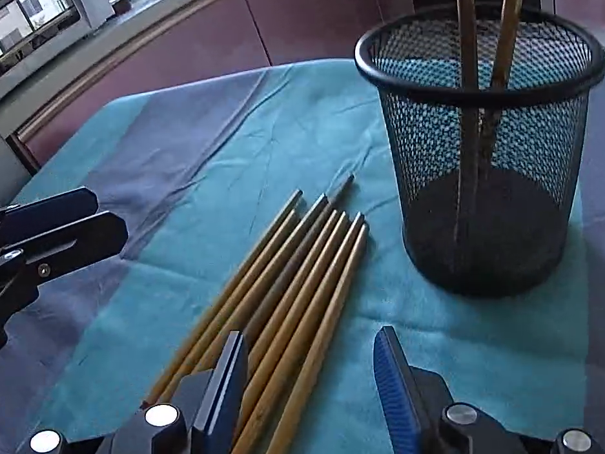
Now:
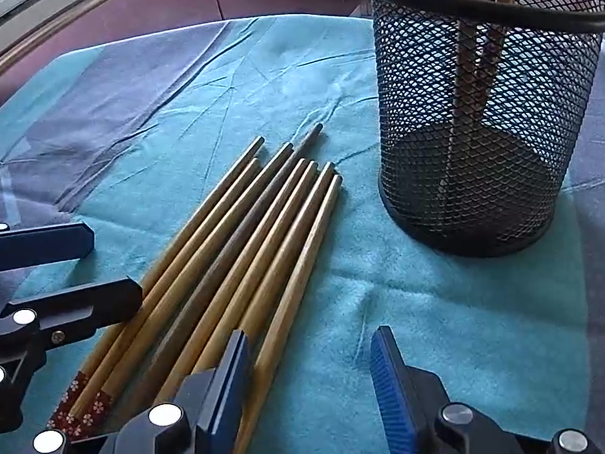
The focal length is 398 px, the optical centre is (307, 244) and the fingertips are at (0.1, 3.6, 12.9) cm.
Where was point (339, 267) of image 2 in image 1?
[365, 310]
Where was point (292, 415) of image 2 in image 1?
[318, 438]
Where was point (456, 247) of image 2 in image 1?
[468, 288]
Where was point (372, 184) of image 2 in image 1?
[397, 232]
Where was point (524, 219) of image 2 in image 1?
[532, 258]
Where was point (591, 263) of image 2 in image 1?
[597, 296]
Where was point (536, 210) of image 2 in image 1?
[543, 250]
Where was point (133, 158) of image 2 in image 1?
[186, 210]
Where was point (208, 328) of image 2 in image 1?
[252, 367]
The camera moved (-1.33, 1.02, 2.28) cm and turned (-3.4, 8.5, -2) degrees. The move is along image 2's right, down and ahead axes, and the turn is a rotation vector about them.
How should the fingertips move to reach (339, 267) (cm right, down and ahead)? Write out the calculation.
Same point in image 1: (365, 310)
Lens distortion: small
Corrected for the turn = (365, 310) rotated by (3.4, -8.5, 2) degrees = (303, 286)
Disparity in x = 303 − 339 = -36 px
Pixels from centre = 303 − 307 = -4 px
Depth = (focal length × move right − pixels from centre × move ahead) ÷ disparity = (398 × (-1.33) − (-4) × 2.28) ÷ (-36) = (-529.34 − (-9.12)) ÷ (-36) = -520.22 ÷ (-36) = 14.5 cm
Right of the camera = (x − centre x) × depth ÷ focal length = (339 − 307) × 14.5 ÷ 398 = 1.2 cm
Down from the camera = (y − centre y) × depth ÷ focal length = (267 − 244) × 14.5 ÷ 398 = 0.8 cm
Offset = (right, down, depth) − fingertips = (1.2, 0.8, 14.5) − (0.1, 3.6, 12.9) = (1.1, -2.8, 1.6) cm
Between the fingers? no
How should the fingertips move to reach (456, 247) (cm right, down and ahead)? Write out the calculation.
Same point in image 1: (468, 288)
Lens distortion: too large to triangulate
Depth ≈ 14.4 cm
Right of the camera ≈ 5.7 cm
Down from the camera ≈ 0.1 cm
Offset = (right, down, depth) − fingertips = (5.7, 0.1, 14.4) − (0.1, 3.6, 12.9) = (5.6, -3.5, 1.5) cm
Between the fingers? no
